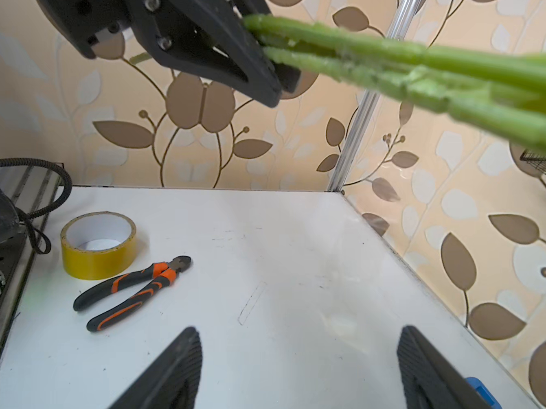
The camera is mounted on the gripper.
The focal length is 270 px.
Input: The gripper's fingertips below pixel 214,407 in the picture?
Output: no
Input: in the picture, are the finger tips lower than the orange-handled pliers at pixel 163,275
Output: yes
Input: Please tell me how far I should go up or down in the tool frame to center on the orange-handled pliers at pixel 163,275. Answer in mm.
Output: 218 millimeters down
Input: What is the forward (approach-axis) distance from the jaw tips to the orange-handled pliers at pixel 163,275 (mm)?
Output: 261 millimeters
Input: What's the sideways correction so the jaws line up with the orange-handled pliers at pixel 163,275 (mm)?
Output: 214 millimeters to the left
